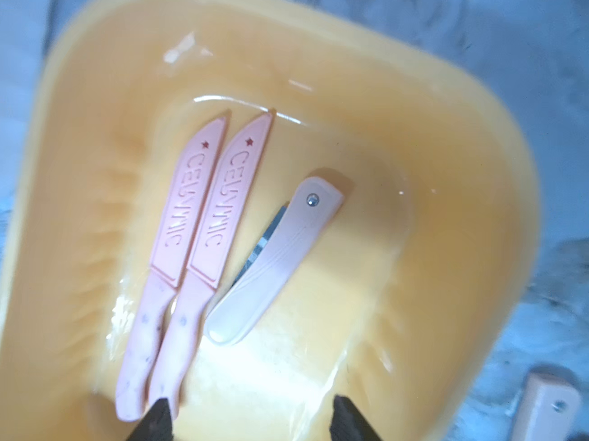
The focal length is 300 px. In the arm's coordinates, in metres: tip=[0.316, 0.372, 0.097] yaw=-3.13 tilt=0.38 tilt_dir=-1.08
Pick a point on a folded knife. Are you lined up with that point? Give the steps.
Folded knife: at (277, 259)
Going straight down, the gripper lands at: (280, 323)
Gap right in the picture ≈ -0.001 m
Gap up in the picture ≈ 0.036 m
Picture right, in the arm's axes = (cos(yaw), sin(yaw)) = (cos(-3.13), sin(-3.13)) = (-1.000, -0.012)
Picture up, in the arm's axes = (-sin(yaw), cos(yaw)) = (0.012, -1.000)
Move = gap right * picture right + gap up * picture up = -0.001 * (-1.000, -0.012) + 0.036 * (0.012, -1.000) = (0.001, -0.036) m
Target = tip + move = (0.316, 0.372) + (0.001, -0.036) = (0.317, 0.336) m
Distance to move = sqrt(0.001^2 + (-0.036)^2) = 0.036 m
Lined up (within 0.02 m)? 0.036 >= 0.02, so no
